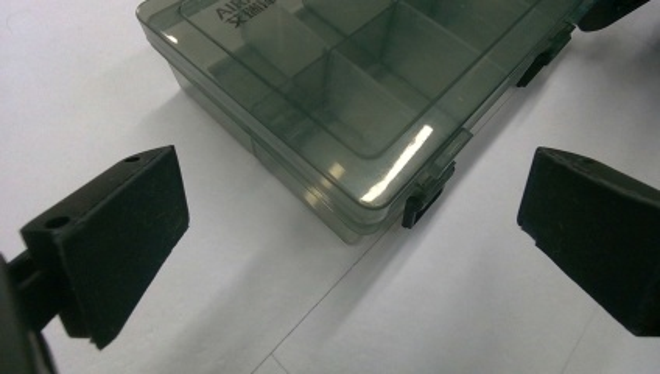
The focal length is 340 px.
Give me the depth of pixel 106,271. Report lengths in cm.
Around 6.2 cm
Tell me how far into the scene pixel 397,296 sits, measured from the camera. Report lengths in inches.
Around 5.8 in
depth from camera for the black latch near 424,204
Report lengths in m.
Around 0.139 m
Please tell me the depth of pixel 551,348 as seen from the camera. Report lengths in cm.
Around 14.4 cm
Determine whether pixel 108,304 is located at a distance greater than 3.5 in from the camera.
No
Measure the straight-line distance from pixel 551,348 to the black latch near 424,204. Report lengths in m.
Around 0.084 m
